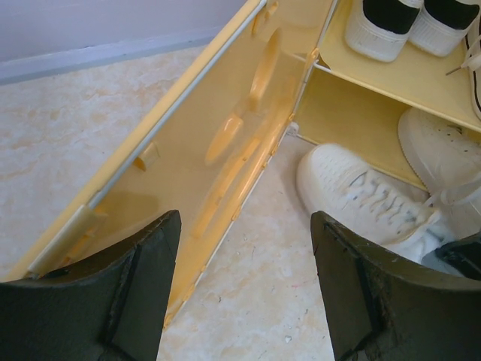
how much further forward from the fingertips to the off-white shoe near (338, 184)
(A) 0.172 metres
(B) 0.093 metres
A
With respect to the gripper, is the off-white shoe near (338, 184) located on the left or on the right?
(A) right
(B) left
A
